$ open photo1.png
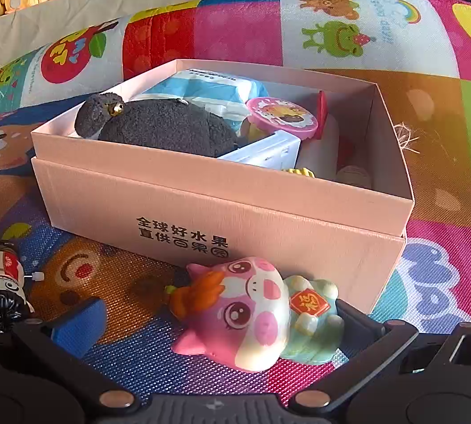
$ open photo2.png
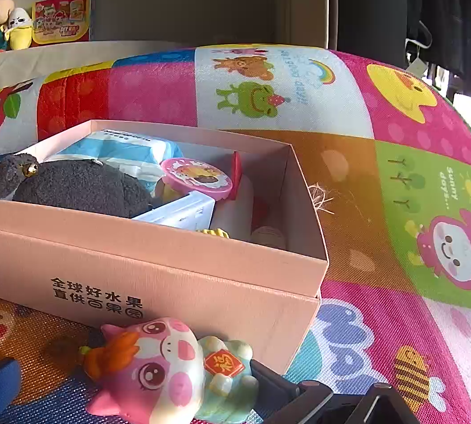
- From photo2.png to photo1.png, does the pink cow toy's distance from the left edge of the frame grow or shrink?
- Grow.
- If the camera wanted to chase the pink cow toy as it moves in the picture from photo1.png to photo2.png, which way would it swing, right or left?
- Left.
